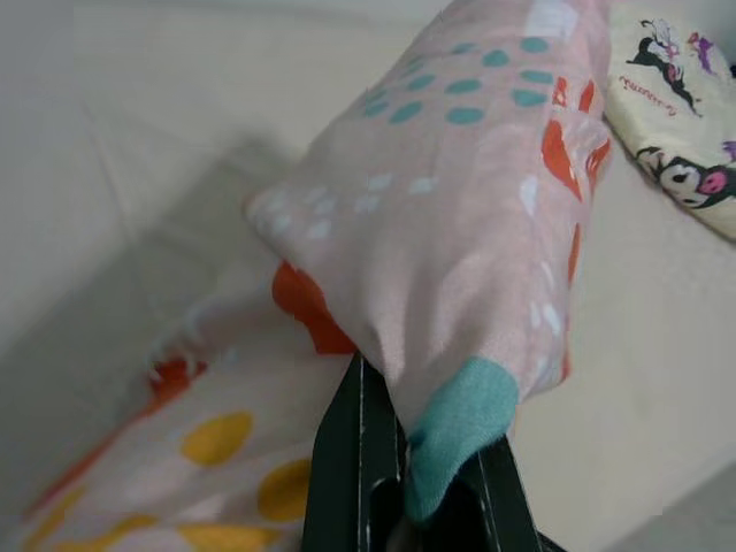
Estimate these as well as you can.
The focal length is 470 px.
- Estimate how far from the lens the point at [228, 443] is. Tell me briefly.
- It's about 11.7 centimeters away.
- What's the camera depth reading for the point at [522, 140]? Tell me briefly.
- About 14.0 centimeters.
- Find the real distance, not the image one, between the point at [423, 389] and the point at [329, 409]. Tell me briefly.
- Best guess: 1.6 centimeters.
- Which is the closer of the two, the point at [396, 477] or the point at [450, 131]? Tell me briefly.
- The closer one is the point at [396, 477].
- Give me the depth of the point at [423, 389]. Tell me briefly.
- Depth: 7.3 centimeters.
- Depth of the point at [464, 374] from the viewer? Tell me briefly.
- Maybe 7.0 centimeters.
